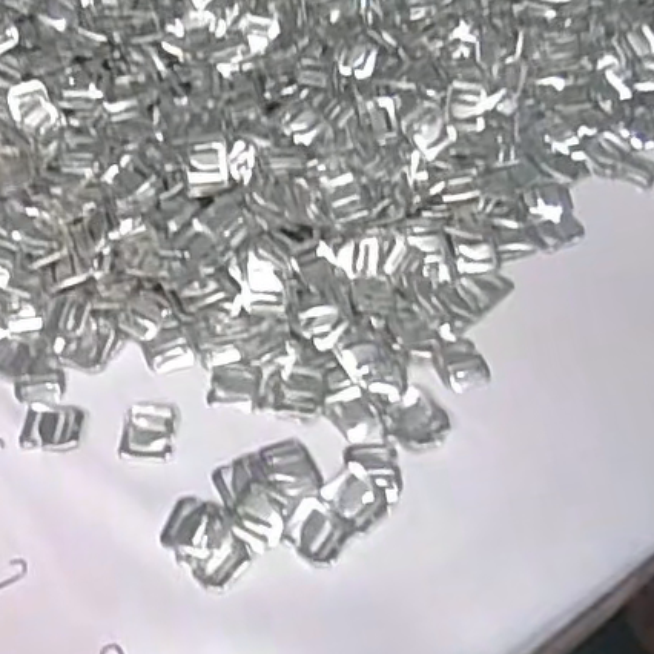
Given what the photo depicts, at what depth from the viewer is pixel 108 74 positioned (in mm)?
668

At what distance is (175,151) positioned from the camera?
0.60 meters

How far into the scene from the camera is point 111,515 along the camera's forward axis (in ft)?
1.65

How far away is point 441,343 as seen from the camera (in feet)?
1.92

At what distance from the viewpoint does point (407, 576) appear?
50.2 cm

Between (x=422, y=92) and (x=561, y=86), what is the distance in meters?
0.14

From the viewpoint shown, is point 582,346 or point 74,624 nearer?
point 74,624

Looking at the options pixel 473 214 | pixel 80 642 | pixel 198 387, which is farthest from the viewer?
pixel 473 214

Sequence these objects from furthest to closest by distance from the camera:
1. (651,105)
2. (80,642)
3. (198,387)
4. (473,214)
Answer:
(651,105)
(473,214)
(198,387)
(80,642)

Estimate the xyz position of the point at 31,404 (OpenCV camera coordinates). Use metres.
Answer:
(-0.181, 0.047, 0.539)

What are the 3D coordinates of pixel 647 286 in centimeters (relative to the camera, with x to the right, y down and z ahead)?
(21.8, -3.0, 63.5)

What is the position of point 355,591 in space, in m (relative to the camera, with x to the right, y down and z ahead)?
(0.014, 0.139, 0.492)

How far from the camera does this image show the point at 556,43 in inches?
28.71

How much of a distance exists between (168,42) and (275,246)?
0.22 meters

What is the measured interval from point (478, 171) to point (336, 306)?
0.15m

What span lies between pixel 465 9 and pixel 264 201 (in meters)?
0.27

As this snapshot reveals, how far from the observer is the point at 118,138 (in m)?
0.62

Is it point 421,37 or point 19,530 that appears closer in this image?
point 19,530

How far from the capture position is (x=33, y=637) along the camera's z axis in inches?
18.25

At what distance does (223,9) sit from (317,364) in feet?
1.05

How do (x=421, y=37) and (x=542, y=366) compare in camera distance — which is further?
(x=421, y=37)

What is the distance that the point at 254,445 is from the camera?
1.770 feet

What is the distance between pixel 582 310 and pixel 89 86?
39.4 centimetres
